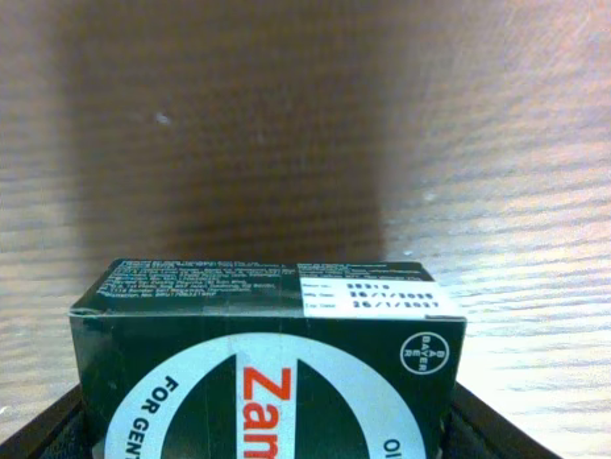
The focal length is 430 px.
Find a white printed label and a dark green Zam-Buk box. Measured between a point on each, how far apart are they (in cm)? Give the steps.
White printed label: pixel (337, 297), depth ≈ 7.1 cm
Dark green Zam-Buk box: pixel (267, 368), depth ≈ 6.7 cm
Gap across the image ≈ 1.6 cm
Depth gap = 7.1 − 6.7 = 0.4 cm
Distance = √(gap across the image² + depth gap²) = √(1.6² + 0.4²) = 1.6 cm
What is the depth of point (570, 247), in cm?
10.6
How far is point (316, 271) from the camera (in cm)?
8.1
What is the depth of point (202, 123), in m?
0.098
